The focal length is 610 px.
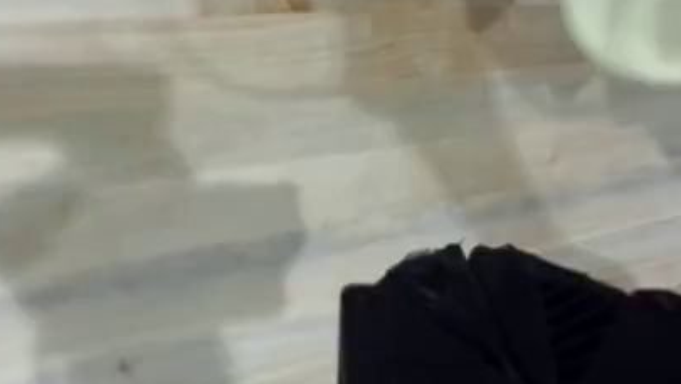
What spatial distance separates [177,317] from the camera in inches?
14.63

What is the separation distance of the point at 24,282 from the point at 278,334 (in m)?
0.16

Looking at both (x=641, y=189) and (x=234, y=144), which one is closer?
(x=234, y=144)

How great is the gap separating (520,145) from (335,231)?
16.9cm

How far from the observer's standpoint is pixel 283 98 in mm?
388

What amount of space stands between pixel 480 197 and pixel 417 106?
0.09 metres

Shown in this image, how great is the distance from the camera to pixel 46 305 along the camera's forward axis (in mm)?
338

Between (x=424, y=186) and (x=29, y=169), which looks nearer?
(x=29, y=169)

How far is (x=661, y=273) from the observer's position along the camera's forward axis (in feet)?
1.87

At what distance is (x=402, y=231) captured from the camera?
1.438 feet

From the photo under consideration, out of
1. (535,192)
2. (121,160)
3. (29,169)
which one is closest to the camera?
(29,169)

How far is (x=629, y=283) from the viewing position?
1.807 feet

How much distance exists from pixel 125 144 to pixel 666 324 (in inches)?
11.38

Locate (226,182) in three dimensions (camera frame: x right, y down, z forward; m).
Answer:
(-0.071, -0.006, 0.377)

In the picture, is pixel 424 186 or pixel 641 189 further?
pixel 641 189

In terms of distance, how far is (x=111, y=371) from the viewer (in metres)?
0.36

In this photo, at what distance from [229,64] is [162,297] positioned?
0.479 ft

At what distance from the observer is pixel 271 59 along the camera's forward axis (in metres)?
0.38

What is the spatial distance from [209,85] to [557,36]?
28.0 centimetres

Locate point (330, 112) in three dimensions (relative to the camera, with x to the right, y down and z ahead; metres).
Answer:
(-0.007, -0.052, 0.404)

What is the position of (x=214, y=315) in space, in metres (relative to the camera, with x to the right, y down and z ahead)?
(-0.080, 0.078, 0.382)

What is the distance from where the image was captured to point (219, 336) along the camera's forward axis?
38.4 cm

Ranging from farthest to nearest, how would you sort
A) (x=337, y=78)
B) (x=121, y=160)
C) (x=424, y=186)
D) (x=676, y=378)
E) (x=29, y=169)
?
1. (x=424, y=186)
2. (x=337, y=78)
3. (x=121, y=160)
4. (x=29, y=169)
5. (x=676, y=378)
